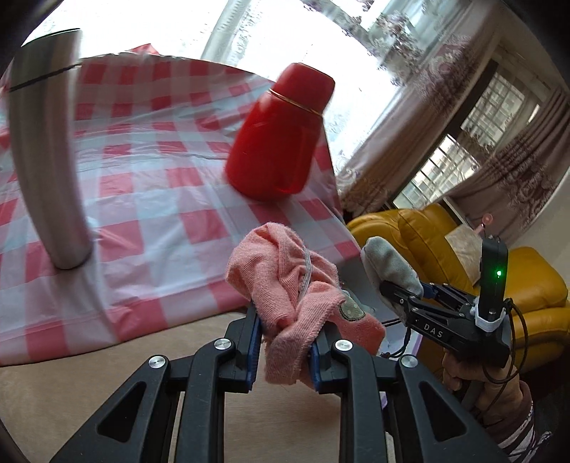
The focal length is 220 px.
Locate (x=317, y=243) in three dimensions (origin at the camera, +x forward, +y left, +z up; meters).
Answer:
(0.351, -0.059, 0.003)

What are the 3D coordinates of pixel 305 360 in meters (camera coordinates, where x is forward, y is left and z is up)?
(0.084, -0.010, -0.049)

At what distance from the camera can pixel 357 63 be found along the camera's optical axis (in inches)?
27.36

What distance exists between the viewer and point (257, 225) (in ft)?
1.034

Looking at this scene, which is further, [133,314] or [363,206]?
[363,206]

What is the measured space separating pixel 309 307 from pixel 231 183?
0.302 m

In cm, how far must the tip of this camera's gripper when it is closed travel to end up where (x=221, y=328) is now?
9.9

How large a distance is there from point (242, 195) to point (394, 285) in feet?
0.858

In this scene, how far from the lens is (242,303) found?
23.3cm

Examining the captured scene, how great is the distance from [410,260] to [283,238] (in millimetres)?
660

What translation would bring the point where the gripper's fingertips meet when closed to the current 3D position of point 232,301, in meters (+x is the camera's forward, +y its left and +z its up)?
(0.094, 0.052, -0.025)

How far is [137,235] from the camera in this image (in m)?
0.217

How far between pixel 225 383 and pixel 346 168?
1409 millimetres

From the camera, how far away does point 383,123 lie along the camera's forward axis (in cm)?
101.1

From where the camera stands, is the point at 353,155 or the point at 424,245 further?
the point at 353,155

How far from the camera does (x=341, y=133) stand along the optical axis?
108.2cm

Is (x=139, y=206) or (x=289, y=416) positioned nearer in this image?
(x=289, y=416)

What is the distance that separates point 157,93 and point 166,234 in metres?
0.460

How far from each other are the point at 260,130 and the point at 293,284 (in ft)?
0.828

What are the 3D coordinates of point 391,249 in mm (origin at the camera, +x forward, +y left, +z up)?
(230, -126, -4)

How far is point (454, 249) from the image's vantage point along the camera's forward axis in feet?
2.730

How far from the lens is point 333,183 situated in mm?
439

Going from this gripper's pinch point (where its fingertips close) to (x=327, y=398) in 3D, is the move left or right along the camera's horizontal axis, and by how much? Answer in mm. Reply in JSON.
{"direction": "right", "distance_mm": 49}

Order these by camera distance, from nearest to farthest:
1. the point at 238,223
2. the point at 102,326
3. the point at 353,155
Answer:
the point at 102,326 < the point at 238,223 < the point at 353,155

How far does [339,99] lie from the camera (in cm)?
83.1

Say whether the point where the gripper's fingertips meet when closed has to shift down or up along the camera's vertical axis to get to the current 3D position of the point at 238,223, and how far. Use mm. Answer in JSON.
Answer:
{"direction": "up", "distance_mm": 65}

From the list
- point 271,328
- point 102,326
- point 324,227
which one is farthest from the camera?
point 324,227
